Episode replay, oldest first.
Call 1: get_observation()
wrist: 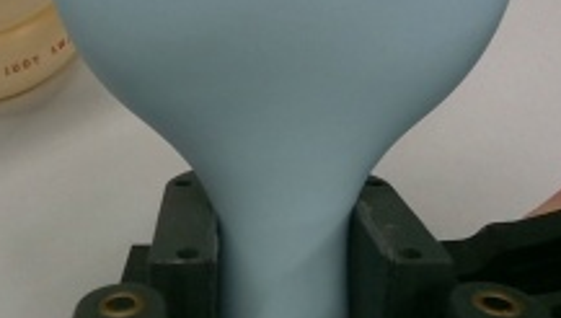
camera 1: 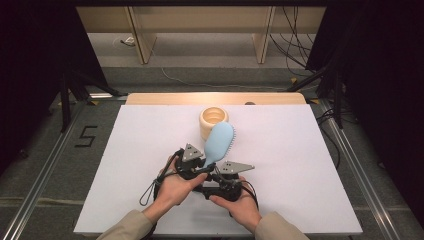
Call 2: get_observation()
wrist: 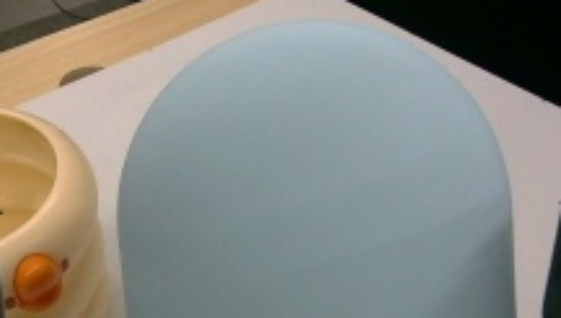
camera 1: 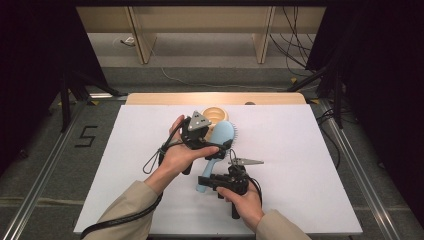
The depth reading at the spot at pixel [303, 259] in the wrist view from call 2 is 9.6 centimetres.
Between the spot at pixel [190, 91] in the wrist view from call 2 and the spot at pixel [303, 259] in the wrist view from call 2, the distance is 3.7 centimetres.
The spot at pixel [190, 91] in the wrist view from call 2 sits 10.2 centimetres from the camera.
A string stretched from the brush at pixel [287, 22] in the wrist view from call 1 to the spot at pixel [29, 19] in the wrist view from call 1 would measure 15.5 centimetres.
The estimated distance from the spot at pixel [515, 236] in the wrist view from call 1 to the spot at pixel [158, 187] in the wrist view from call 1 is 13.5 centimetres.
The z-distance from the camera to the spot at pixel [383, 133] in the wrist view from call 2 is 10.1 centimetres.
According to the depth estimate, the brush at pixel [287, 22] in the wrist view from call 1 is 7.7 centimetres from the camera.
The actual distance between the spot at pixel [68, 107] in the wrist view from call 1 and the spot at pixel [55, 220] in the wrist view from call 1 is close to 5.6 centimetres.
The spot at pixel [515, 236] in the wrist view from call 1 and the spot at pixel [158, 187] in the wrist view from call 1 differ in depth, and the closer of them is the spot at pixel [515, 236] in the wrist view from call 1.
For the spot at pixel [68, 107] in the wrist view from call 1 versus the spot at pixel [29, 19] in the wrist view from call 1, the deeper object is the spot at pixel [68, 107] in the wrist view from call 1.
